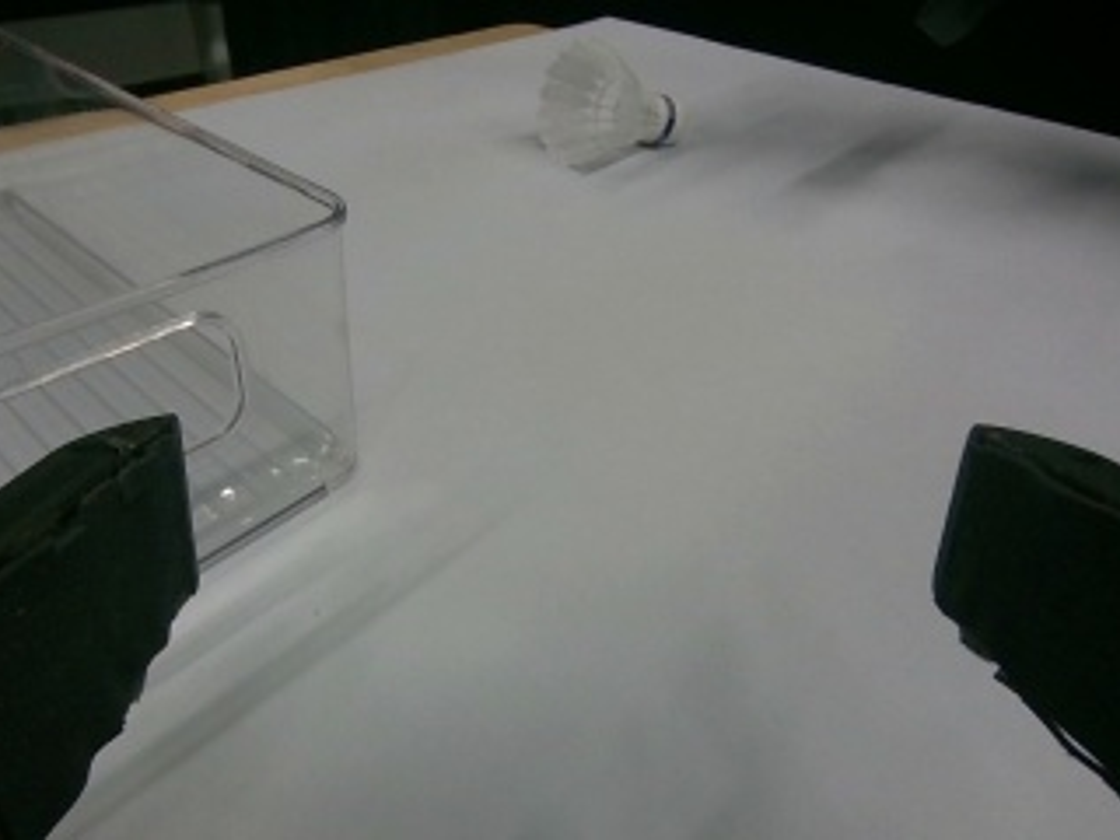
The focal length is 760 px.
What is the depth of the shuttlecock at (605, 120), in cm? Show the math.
Real span ≈ 6.4 cm
Edge pixels: (548, 70), (638, 149)
Span in pixels = √((638 - 548)² + (149 - 70)²) = 120 px
Depth = focal length · real span / span in pixels = 760 · 6.4 / 120 = 40.5 cm
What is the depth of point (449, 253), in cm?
31.9
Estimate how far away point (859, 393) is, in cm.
25.8
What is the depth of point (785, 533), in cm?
20.6
